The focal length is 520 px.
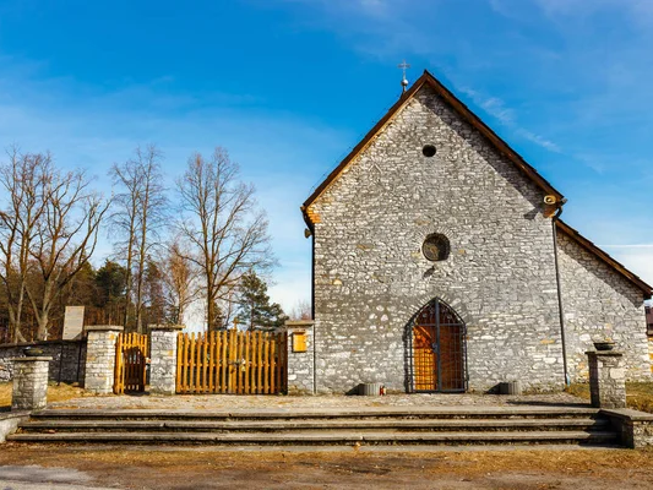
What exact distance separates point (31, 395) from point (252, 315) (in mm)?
37518

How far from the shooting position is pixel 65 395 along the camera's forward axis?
531 inches

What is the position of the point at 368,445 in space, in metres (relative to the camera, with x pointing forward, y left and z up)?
(8.92, -0.72, -3.44)

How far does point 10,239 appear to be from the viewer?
87.7 ft

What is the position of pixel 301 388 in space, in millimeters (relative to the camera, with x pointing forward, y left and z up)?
(13946, 650, -3851)

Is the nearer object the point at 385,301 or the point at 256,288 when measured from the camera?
the point at 385,301

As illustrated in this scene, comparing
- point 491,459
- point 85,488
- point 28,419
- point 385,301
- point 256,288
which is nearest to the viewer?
point 85,488

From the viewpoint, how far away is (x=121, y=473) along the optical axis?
7117mm

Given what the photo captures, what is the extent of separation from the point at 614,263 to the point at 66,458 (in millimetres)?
14943

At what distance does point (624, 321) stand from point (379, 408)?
9465 millimetres

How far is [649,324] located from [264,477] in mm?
43418

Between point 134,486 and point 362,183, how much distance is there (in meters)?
10.8

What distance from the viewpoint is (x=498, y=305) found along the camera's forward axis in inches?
567

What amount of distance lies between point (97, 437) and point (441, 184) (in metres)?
10.8

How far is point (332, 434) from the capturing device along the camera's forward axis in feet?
30.1

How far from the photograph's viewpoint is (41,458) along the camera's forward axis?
813 cm

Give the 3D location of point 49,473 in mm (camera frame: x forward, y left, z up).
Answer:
(7058, 3709, -3063)

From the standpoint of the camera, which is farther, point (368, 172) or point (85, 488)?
point (368, 172)

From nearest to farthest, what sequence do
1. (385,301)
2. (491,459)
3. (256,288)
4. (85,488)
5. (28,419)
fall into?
(85,488), (491,459), (28,419), (385,301), (256,288)

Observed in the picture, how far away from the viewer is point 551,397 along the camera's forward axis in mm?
12369

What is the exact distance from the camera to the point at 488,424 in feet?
30.7

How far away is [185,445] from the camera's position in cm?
922

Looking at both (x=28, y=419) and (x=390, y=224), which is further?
(x=390, y=224)
